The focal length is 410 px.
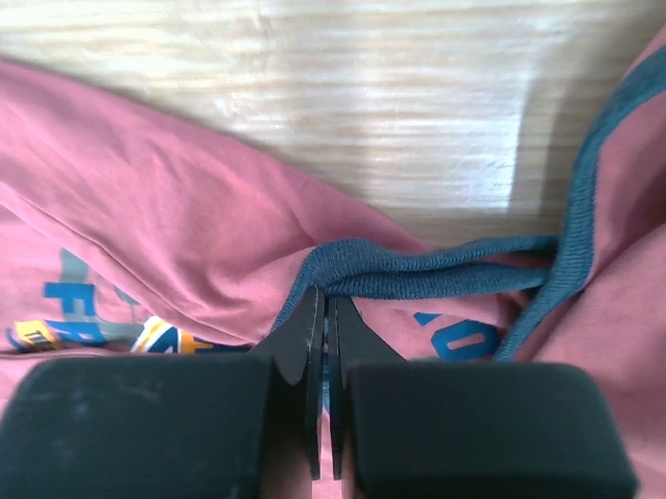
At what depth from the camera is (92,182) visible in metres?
0.170

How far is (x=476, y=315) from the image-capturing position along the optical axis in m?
0.164

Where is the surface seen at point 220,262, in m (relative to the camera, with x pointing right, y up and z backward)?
(-0.049, -0.006, -0.175)

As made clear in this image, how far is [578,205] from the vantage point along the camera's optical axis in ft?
0.454

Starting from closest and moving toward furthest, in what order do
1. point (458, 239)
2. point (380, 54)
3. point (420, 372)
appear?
point (420, 372) → point (380, 54) → point (458, 239)

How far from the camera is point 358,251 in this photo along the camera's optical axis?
0.507 ft

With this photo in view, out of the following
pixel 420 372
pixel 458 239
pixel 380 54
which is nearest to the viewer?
pixel 420 372

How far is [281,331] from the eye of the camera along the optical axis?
9.9 cm

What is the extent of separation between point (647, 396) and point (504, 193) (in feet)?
0.278

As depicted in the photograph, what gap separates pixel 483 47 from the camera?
13.5 centimetres

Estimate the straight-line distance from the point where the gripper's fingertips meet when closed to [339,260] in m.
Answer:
0.015

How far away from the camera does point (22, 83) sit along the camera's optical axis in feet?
0.521

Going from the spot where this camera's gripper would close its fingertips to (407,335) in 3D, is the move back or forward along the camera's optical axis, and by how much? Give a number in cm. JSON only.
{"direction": "forward", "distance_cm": 2.7}

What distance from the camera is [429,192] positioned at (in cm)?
15.5

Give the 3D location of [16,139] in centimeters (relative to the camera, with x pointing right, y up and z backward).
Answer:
(-13.2, 4.5, -16.7)

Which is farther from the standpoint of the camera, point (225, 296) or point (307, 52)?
point (225, 296)

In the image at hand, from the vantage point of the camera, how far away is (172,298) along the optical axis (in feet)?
0.593

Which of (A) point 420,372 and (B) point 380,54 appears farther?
(B) point 380,54

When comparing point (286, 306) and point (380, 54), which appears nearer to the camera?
point (380, 54)

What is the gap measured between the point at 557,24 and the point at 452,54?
3.3 centimetres

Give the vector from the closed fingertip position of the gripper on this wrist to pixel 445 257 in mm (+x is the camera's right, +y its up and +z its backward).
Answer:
(45, 15, -4)

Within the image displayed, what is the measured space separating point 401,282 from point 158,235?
10.4 cm

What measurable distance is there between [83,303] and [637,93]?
0.794 ft

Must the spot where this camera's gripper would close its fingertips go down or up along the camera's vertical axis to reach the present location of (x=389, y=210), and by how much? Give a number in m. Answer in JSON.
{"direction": "up", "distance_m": 0.033}

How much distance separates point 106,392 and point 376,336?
71 millimetres

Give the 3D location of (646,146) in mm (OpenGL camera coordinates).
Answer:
(103, 34, -133)
